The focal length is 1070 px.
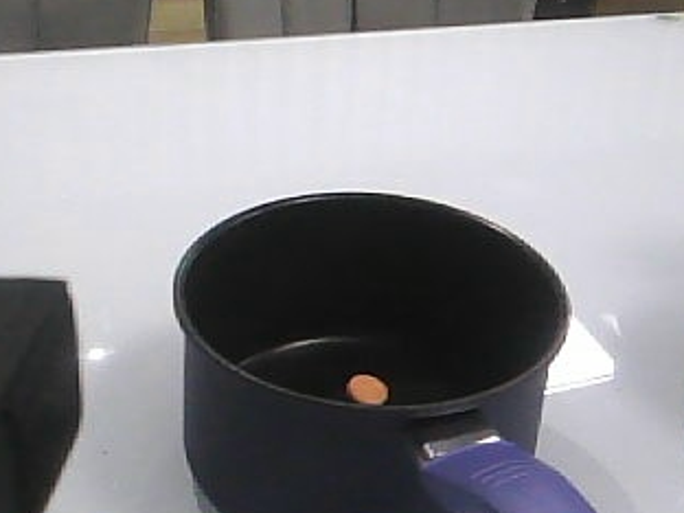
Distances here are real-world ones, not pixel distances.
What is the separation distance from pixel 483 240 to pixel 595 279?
16.3cm

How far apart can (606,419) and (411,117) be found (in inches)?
14.68

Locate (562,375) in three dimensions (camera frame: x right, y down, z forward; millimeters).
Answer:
(114, 61, 564)

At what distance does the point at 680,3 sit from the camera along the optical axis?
1.819m

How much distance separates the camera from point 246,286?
536 millimetres

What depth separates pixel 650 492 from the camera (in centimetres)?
49.8

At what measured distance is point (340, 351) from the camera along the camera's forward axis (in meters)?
0.569

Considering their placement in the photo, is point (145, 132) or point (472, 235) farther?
point (145, 132)

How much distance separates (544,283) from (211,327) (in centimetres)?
15.7

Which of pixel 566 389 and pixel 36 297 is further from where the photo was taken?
pixel 566 389

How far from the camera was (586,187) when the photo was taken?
763 mm

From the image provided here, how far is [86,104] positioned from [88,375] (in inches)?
13.43

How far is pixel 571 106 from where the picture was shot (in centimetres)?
89.5

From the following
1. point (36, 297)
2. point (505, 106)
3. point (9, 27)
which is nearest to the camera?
point (36, 297)

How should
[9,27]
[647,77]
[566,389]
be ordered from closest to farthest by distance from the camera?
[566,389], [647,77], [9,27]

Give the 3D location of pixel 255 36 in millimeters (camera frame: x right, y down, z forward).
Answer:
(-112, -282, 1365)

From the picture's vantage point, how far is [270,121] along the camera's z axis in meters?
0.825

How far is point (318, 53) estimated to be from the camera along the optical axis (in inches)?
37.95

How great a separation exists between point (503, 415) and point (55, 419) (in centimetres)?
33.2

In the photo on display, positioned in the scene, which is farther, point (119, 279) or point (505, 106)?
point (505, 106)

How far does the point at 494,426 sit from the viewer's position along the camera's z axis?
0.420 metres

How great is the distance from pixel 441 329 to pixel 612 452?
0.100 meters

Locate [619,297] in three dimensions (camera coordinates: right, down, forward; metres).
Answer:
(0.164, 0.024, 0.637)
